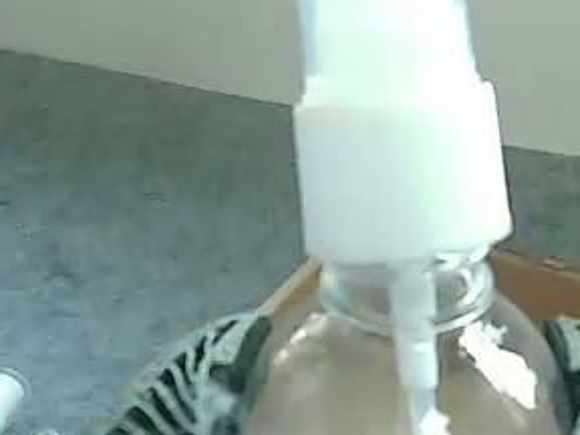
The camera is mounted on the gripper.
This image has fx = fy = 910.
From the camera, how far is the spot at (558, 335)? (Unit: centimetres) 11.5 cm
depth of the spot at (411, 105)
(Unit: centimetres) 9.6 cm
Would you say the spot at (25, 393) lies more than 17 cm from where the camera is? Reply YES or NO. YES
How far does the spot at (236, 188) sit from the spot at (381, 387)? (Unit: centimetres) 37.4 cm
